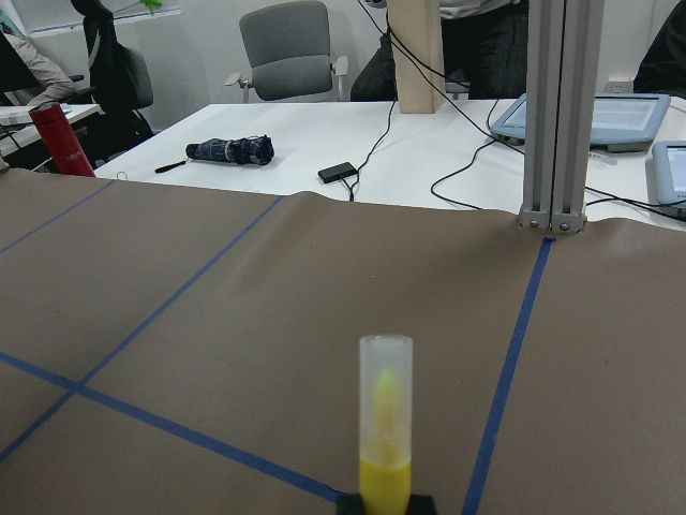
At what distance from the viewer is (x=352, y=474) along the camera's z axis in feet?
1.237

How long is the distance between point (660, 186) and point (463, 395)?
0.548m

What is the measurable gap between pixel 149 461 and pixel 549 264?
0.435 meters

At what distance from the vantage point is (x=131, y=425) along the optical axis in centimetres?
45.7

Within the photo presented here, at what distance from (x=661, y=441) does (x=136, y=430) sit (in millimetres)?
430

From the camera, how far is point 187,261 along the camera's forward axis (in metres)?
0.676

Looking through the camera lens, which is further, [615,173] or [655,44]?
[655,44]

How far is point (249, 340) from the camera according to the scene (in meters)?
0.522

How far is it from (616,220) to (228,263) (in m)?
0.472

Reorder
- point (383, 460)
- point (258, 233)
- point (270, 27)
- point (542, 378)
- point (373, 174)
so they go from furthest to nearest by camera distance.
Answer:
point (270, 27) > point (373, 174) > point (258, 233) > point (542, 378) > point (383, 460)

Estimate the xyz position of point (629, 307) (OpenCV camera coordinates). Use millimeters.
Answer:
(268, 48, 462)

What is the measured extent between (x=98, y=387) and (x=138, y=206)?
16.53 inches

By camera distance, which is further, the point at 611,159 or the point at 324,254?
the point at 611,159

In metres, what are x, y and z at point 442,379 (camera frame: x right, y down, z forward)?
(0.087, 0.109, 0.435)

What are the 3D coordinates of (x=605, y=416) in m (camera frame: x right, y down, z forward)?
(0.201, 0.123, 0.378)

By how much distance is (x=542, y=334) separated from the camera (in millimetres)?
456

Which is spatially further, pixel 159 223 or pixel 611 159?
pixel 611 159

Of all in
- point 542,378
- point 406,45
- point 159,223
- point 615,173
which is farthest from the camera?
point 406,45

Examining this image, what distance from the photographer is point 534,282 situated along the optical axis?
20.16 inches

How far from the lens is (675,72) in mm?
1198

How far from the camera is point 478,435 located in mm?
385

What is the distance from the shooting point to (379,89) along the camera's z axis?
56.02 inches

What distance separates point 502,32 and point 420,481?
4.232ft
